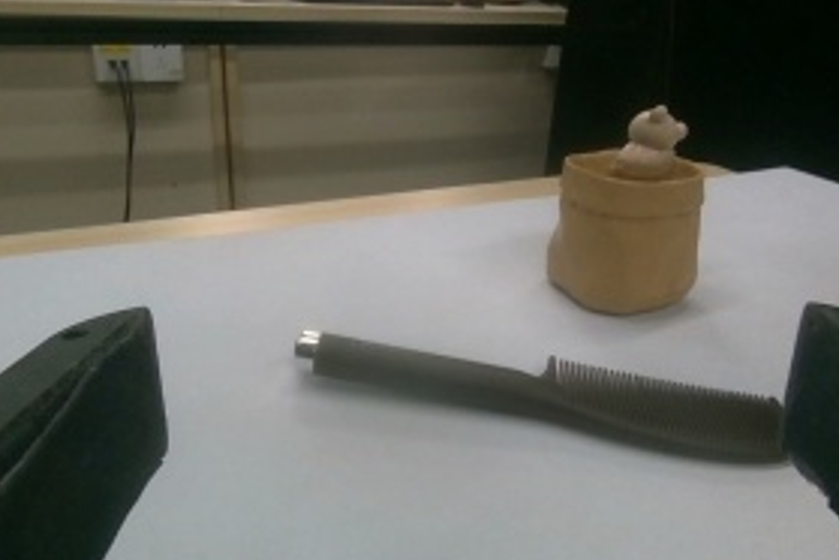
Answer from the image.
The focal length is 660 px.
Give me the depth of the cup at (623, 230). Use a full sentence.

From the viewpoint of this photo, the cup at (623, 230) is 34.0 cm away.

How far would I have to move to get from the comb at (551, 392) to the cup at (623, 230) in a straight line? Use a full sentence.

Taking depth into account, the comb at (551, 392) and the cup at (623, 230) are 11.0 cm apart.

The cup at (623, 230) width? Use a full sentence.

The width across the cup at (623, 230) works out to 8.0 cm.

